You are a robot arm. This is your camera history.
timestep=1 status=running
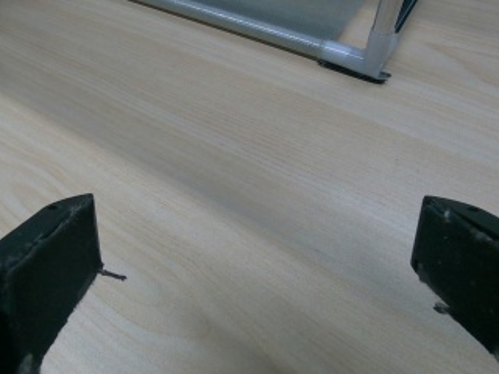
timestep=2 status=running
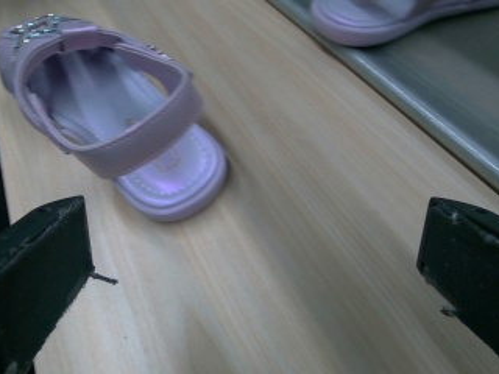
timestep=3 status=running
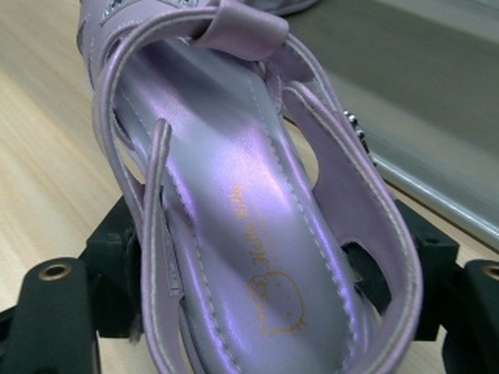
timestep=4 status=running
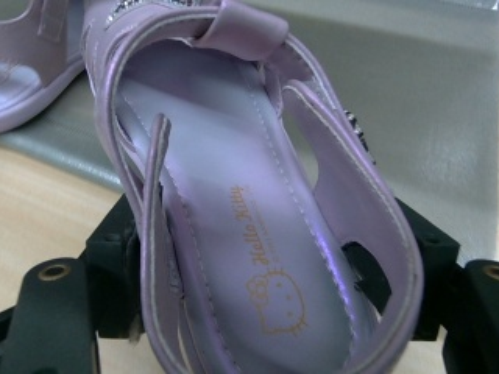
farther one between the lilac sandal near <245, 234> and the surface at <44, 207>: the surface at <44, 207>
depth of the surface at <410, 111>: 20 centimeters
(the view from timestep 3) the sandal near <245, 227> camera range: 8 centimeters
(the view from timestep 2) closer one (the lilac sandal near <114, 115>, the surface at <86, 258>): the surface at <86, 258>
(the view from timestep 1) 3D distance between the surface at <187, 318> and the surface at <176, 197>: 6 centimeters
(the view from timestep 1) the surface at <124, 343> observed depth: 13 centimeters
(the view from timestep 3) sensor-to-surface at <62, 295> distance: 6 centimeters
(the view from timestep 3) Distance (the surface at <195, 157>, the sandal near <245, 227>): 2 centimeters
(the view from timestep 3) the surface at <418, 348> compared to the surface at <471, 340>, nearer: the surface at <471, 340>
